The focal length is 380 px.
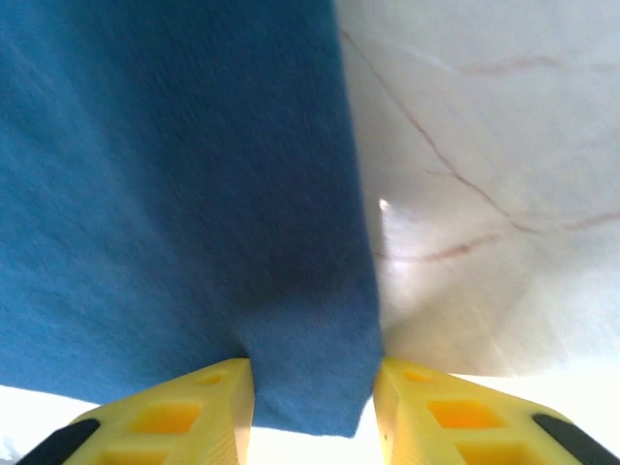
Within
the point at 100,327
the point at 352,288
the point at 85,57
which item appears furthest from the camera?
the point at 100,327

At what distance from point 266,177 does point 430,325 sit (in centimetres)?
4.8

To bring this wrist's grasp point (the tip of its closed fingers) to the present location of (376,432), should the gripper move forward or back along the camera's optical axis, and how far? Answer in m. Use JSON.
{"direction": "forward", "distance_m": 0.025}

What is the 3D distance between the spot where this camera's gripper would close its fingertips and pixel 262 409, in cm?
2.4

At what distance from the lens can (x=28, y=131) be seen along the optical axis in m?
0.068

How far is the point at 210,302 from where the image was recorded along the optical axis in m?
0.085

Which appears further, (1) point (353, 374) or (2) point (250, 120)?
(1) point (353, 374)

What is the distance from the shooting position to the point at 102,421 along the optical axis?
63mm

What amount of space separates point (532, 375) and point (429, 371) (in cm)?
2.5

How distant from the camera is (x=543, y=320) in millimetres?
73

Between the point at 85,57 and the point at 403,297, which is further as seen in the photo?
the point at 403,297

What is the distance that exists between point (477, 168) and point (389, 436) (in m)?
0.055

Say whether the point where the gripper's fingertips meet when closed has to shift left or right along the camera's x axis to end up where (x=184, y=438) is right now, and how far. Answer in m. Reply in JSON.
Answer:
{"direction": "left", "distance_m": 0.020}

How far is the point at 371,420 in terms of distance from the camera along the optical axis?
0.114 metres

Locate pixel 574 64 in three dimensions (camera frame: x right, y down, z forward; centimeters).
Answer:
(3.3, -2.1, 4.7)

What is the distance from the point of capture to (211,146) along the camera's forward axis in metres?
0.064

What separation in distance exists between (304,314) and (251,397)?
0.027 metres

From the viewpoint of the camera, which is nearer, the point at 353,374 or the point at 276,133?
the point at 276,133

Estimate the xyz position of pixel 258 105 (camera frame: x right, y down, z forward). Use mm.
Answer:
(-7, -20, 59)

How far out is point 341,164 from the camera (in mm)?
63

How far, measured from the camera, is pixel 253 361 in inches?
3.69

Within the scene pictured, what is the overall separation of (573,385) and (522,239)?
4.3 centimetres

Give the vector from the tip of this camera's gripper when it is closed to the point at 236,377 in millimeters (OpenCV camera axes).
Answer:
(-16, -5, -14)

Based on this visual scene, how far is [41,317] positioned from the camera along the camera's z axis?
0.323 feet

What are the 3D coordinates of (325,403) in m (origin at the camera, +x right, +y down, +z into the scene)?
(0.005, 0.045, 0.101)

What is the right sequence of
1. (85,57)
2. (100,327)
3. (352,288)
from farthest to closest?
(100,327) > (352,288) > (85,57)

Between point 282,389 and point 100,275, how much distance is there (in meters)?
0.053
